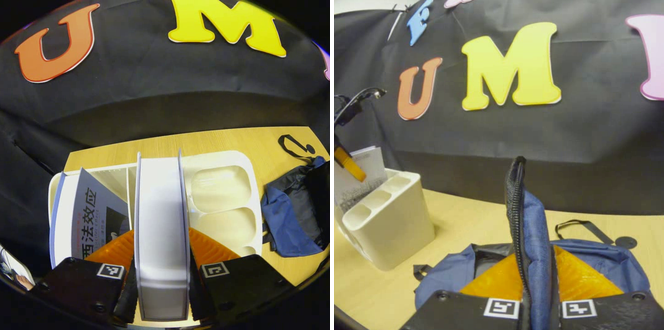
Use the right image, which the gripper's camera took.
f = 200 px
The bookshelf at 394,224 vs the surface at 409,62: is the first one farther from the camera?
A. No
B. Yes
A.
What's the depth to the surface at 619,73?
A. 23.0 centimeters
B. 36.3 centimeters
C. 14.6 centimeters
B.
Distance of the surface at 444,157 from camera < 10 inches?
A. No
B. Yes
A.
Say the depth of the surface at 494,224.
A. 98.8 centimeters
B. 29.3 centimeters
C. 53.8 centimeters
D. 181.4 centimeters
C.
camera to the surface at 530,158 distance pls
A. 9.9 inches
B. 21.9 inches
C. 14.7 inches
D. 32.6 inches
B.
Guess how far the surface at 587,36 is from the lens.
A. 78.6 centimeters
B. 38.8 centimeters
B.
